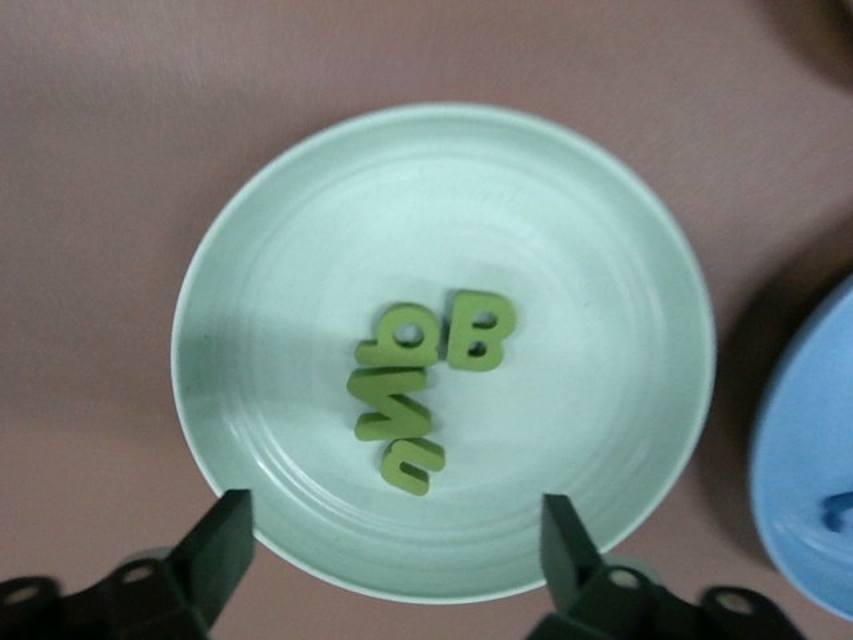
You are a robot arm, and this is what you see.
<question>I'm trying to tell which is farther from the camera, the green plate near (424, 203) or the blue plate near (801, 480).</question>
<answer>That would be the blue plate.</answer>
<question>Across, is the green letter near (484, 316) bigger than 1cm?</question>
<answer>Yep.</answer>
